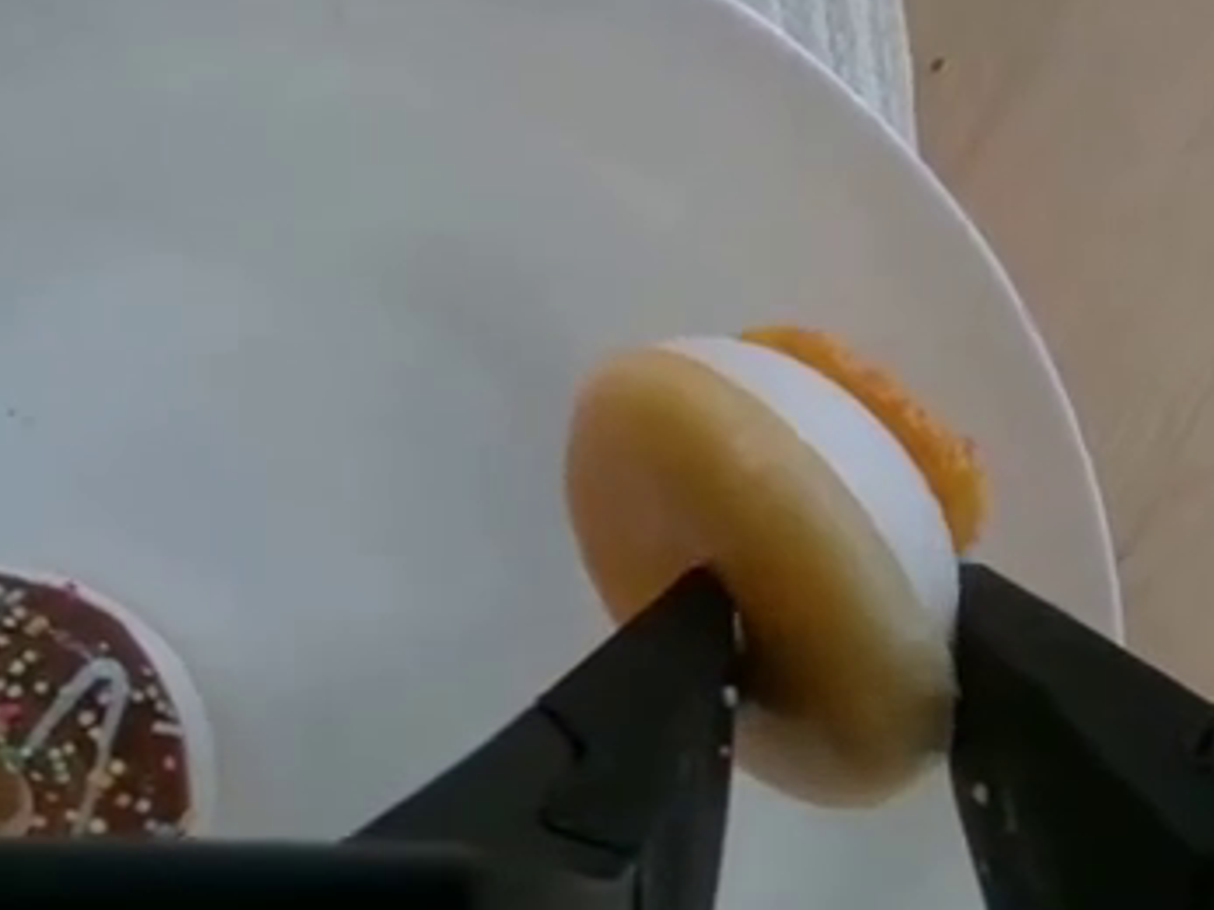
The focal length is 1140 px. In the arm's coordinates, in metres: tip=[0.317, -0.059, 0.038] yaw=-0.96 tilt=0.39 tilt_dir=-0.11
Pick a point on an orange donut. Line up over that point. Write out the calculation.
Orange donut: pixel (795, 561)
Going straight down, the gripper lands at: (800, 611)
Offset right in the image ≈ -0.007 m
Offset up in the image ≈ 0.009 m
Image right, in the arm's axes = (cos(yaw), sin(yaw)) = (cos(-0.96), sin(-0.96)) = (0.574, -0.819)
Image up, in the arm's axes = (-sin(yaw), cos(yaw)) = (0.819, 0.574)
Move = offset right × image right + offset up × image up = -0.007 × (0.574, -0.819) + 0.009 × (0.819, 0.574) = (0.003, 0.011) m
New position = tip + move = (0.317, -0.059) + (0.003, 0.011) = (0.320, -0.048) m
Distance to move = √(0.003² + 0.011²) = 0.011 m
Lined up before the move (within 0.02 m)? 0.011 < 0.02, so yes
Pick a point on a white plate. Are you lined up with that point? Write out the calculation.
White plate: pixel (92, 264)
Going straight down, the gripper lands at: (800, 611)
Offset right in the image ≈ -0.068 m
Offset up in the image ≈ 0.034 m
Image right, in the arm's axes = (cos(yaw), sin(yaw)) = (cos(-0.96), sin(-0.96)) = (0.574, -0.819)
Image up, in the arm's axes = (-sin(yaw), cos(yaw)) = (0.819, 0.574)
Move = offset right × image right + offset up × image up = -0.068 × (0.574, -0.819) + 0.034 × (0.819, 0.574) = (-0.011, 0.075) m
New position = tip + move = (0.317, -0.059) + (-0.011, 0.075) = (0.306, 0.016) m
Distance to move = √((-0.011)² + 0.075²) = 0.076 m
Lined up (within 0.02 m)? 0.076 ≥ 0.02, so no
